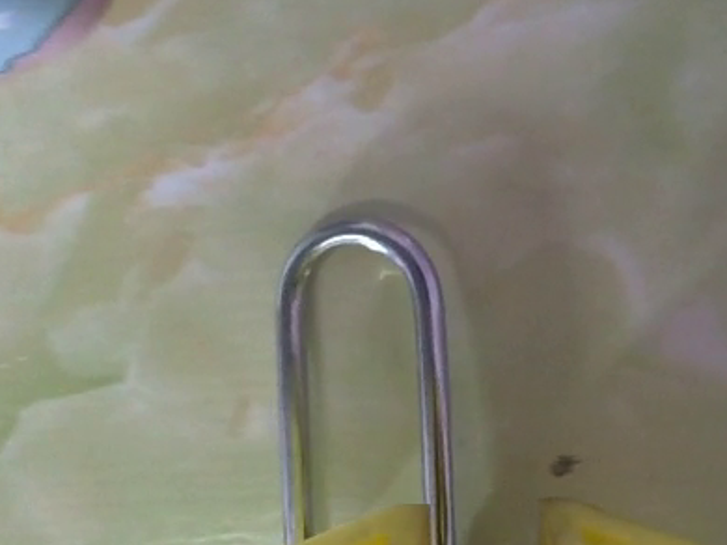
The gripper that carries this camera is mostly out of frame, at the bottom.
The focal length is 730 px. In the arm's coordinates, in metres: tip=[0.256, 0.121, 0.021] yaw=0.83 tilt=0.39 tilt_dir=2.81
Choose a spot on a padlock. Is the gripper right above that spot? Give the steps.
Padlock: at (356, 363)
Going straight down, the gripper lands at: (497, 498)
Offset right in the picture ≈ -0.020 m
Offset up in the picture ≈ 0.019 m
Picture right, in the arm's axes = (cos(yaw), sin(yaw)) = (cos(0.83), sin(0.83)) = (0.675, 0.738)
Picture up, in the arm's axes = (-sin(yaw), cos(yaw)) = (-0.738, 0.675)
Move = offset right × picture right + offset up × picture up = -0.020 × (0.675, 0.738) + 0.019 × (-0.738, 0.675) = (-0.028, -0.002) m
New position = tip + move = (0.256, 0.121) + (-0.028, -0.002) = (0.228, 0.119) m
Distance to move = √((-0.028)² + (-0.002)²) = 0.028 m
Lined up (within 0.02 m)? 0.028 ≥ 0.02, so no
